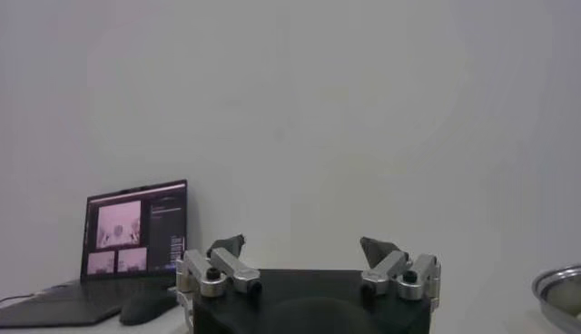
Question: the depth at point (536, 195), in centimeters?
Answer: That's 58.1 centimeters.

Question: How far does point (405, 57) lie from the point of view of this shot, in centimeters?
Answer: Roughly 69.3 centimeters from the viewpoint.

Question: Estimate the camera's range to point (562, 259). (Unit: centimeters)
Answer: Point (562, 259) sits about 56.0 centimeters away.

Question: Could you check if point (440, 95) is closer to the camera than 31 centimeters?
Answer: no

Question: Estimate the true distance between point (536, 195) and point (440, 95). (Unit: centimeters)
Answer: The distance is about 27.4 centimeters.

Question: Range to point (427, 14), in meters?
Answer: Roughly 0.688 meters from the viewpoint.

